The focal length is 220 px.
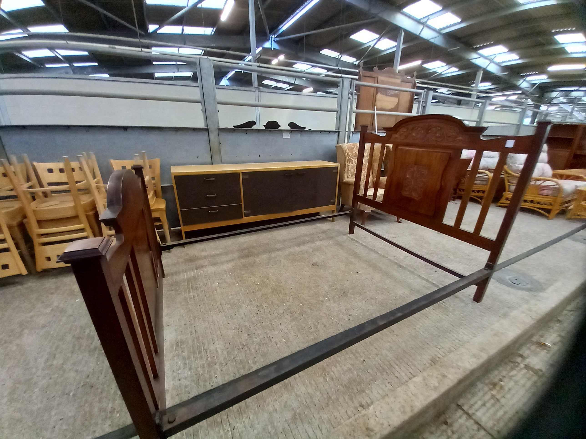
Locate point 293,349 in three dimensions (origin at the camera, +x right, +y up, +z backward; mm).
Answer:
(4, -630, -1087)

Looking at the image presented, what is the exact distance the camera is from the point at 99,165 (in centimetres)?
197

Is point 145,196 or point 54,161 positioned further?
point 54,161

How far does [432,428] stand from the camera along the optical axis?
0.88 m

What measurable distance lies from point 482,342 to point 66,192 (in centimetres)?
322

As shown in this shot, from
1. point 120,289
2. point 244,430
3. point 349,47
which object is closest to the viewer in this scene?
point 120,289

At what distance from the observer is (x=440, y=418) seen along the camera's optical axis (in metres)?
0.91

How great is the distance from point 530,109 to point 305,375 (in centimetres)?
637

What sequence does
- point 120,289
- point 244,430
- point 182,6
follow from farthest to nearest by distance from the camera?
point 182,6
point 244,430
point 120,289

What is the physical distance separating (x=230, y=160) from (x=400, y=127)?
1.66 m

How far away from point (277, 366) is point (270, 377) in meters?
0.04

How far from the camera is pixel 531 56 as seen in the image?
6.02m

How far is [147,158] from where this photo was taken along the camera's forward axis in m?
2.11

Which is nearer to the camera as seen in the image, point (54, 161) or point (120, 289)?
point (120, 289)

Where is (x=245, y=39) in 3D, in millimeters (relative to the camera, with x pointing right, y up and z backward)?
(-1100, 4186, -5203)

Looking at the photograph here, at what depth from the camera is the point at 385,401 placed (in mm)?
873

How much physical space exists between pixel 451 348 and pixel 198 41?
6584 millimetres

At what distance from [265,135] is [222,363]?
85.9 inches

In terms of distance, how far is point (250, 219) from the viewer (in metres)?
2.21

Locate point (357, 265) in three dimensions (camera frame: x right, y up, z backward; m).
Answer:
(0.52, -0.36, -1.79)

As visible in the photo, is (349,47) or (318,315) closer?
(318,315)

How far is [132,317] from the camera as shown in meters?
0.54

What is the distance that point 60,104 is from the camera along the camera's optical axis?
2.98 metres
